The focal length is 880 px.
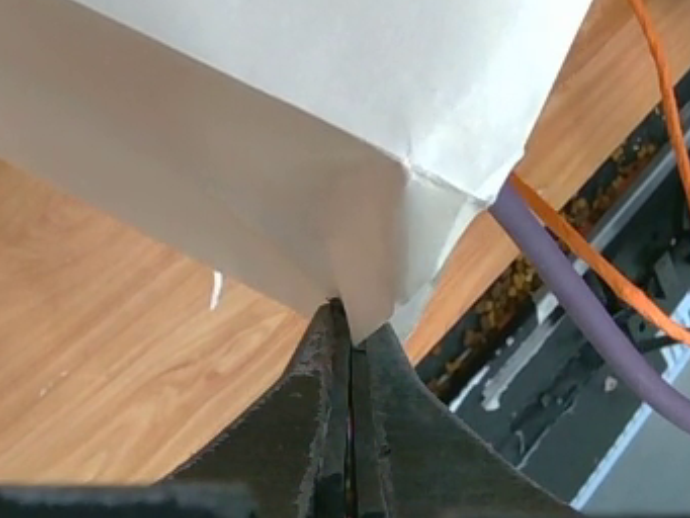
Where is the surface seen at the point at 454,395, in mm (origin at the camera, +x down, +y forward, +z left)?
(72, 469, -58)

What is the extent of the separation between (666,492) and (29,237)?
0.456m

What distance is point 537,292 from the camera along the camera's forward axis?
0.499m

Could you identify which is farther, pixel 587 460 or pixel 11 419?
pixel 587 460

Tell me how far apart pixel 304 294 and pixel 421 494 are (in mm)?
75

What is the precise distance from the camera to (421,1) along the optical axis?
0.363 ft

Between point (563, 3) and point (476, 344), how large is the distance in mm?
376

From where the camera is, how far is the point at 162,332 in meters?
0.355

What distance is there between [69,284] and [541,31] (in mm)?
255

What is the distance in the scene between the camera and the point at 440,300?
44.5 cm

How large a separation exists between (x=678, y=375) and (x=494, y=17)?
52.3 cm

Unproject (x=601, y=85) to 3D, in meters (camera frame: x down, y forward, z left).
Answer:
(-0.101, 0.504, -0.150)

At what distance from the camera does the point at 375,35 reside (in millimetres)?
110

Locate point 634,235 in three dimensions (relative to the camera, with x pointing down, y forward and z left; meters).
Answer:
(-0.014, 0.532, -0.177)

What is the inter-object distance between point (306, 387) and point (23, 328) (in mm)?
244

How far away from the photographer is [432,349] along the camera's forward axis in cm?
45.8

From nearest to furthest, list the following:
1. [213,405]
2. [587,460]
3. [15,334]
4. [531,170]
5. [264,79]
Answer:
1. [264,79]
2. [15,334]
3. [213,405]
4. [531,170]
5. [587,460]

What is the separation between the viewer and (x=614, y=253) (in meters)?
0.519

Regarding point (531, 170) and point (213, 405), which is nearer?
point (213, 405)

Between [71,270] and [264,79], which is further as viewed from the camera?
[71,270]

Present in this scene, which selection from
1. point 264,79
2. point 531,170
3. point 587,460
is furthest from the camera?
point 587,460

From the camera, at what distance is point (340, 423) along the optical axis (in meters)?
0.097

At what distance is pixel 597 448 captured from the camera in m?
0.531
